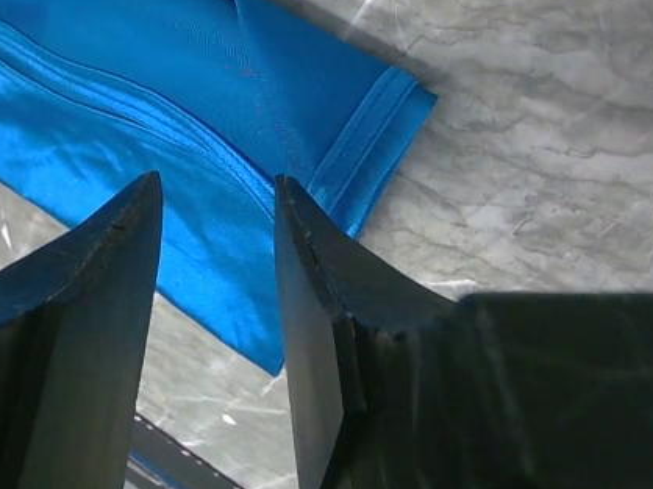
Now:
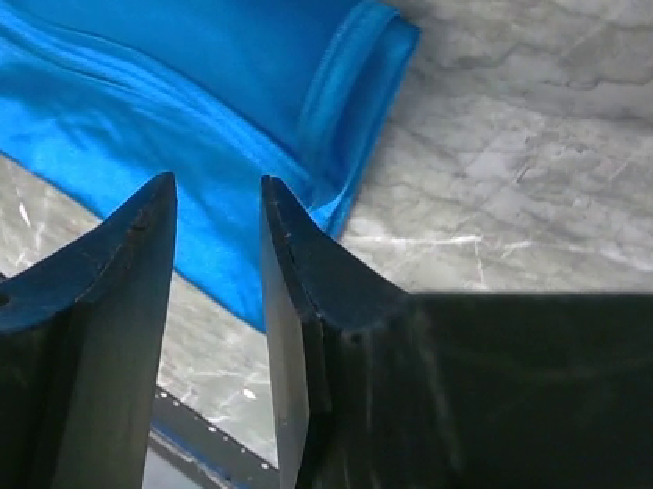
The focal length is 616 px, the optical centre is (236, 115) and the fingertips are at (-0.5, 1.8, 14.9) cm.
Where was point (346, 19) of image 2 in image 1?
[373, 82]
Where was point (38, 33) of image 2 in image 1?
[48, 66]
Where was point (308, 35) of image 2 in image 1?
[338, 95]
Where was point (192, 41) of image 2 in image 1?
[217, 89]
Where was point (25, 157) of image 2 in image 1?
[18, 182]
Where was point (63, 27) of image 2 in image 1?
[76, 62]
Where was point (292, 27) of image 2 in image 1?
[324, 87]
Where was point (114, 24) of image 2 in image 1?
[135, 66]
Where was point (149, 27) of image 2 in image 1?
[171, 72]
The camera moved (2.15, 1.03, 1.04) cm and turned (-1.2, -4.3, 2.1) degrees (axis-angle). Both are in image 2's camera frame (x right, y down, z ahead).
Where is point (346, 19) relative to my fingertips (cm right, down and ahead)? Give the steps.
Same point in image 1: (373, 82)
Lens distortion: small
With the camera's turn undone = (373, 82) rotated by (1.2, 4.3, -2.1) degrees = (421, 62)
Parallax in x = 421 − 346 = 75 px
Pixels from centre = 421 − 236 = 185 px
Depth = (focal length × move right − pixels from centre × move ahead) / parallax = (616 × 2.15 − 185 × 1.04) / 75 = (1324.4 − 192.4) / 75 = 1132 / 75 = 15.1 cm
Right of the camera = (x − centre x) × depth / focal length = (346 − 236) × 15.1 / 616 = 2.7 cm
Down from the camera = (y − centre y) × depth / focal length = (19 − 115) × 15.1 / 616 = -2.4 cm
From the fingertips = (right, down, depth) − fingertips = (2.7, -2.4, 15.1) − (-0.5, 1.8, 14.9) = (3.2, -4.2, 0.2) cm
Between the fingers? no
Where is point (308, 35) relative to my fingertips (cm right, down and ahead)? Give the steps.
Same point in image 1: (338, 95)
Lens distortion: small
With the camera's turn undone = (338, 95) rotated by (1.2, 4.3, -2.1) degrees = (385, 77)
Parallax in x = 385 − 308 = 77 px
Pixels from centre = 385 − 236 = 149 px
Depth = (focal length × move right − pixels from centre × move ahead) / parallax = (616 × 2.15 − 149 × 1.04) / 77 = (1324.4 − 154.96) / 77 = 1169.44 / 77 = 15.2 cm
Right of the camera = (x − centre x) × depth / focal length = (308 − 236) × 15.2 / 616 = 1.8 cm
Down from the camera = (y − centre y) × depth / focal length = (35 − 115) × 15.2 / 616 = -2.0 cm
From the fingertips = (right, down, depth) − fingertips = (1.8, -2.0, 15.2) − (-0.5, 1.8, 14.9) = (2.3, -3.8, 0.3) cm
Between the fingers? no
